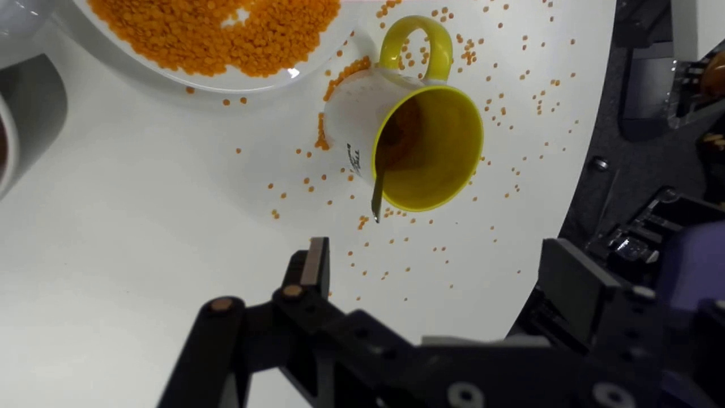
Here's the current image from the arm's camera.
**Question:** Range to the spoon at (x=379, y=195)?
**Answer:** 22.8 centimetres.

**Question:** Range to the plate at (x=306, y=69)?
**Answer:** 27.0 centimetres.

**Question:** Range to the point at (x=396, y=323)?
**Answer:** 43.6 centimetres.

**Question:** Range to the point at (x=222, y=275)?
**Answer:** 32.2 centimetres.

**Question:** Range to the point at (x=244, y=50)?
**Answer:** 25.5 centimetres.

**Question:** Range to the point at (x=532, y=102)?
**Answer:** 38.9 centimetres.

